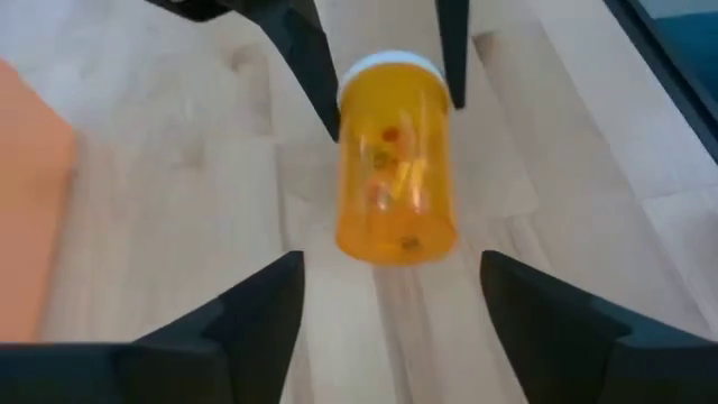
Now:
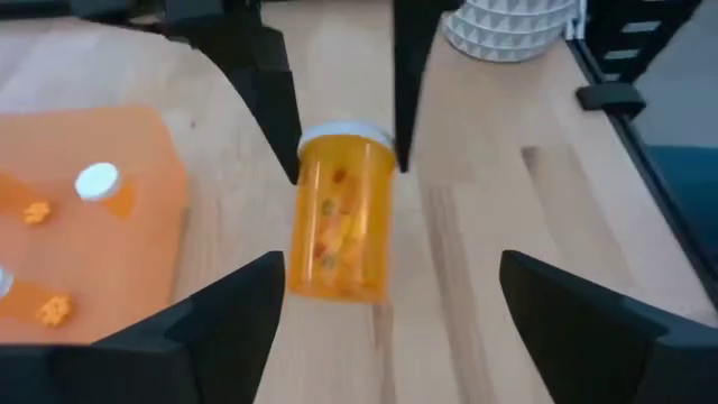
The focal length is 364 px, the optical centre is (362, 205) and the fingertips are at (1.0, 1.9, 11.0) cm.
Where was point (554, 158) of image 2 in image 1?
[517, 42]
